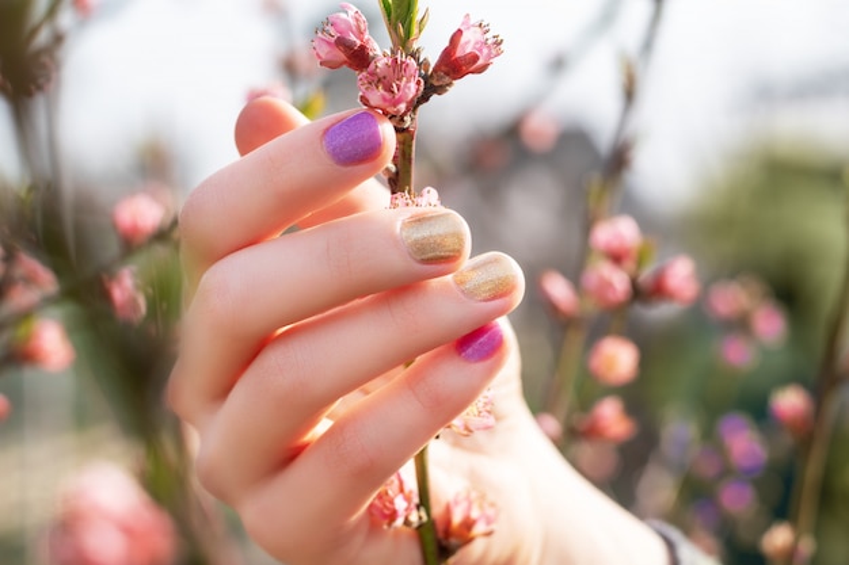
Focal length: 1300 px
- how far away is the pink blossom @ (x=467, y=52) from the camera in this shot
I need it in metres. Digits only.
= 0.277
- What's the depth of the spot at pixel (x=121, y=378) in this frame, in metres? Digits only.
= 0.207
- Tell me the distance from the viewpoint to the spot at pixel (x=361, y=361). I need it in metres. Digits only.
= 0.303
- In this picture, how far from the camera is the spot at pixel (x=403, y=113), in metres? Digits only.
= 0.271
- How far would I have to move to get from the spot at pixel (x=403, y=113) to the pink blossom @ (x=467, y=52) in a straight line, in metres? Digits only.
= 0.020
